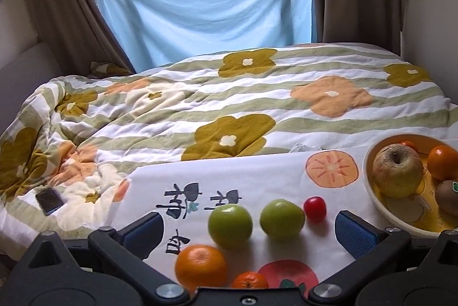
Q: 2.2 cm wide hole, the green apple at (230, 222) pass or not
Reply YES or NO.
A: NO
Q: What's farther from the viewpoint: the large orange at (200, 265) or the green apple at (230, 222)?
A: the green apple
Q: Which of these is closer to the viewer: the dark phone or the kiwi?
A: the kiwi
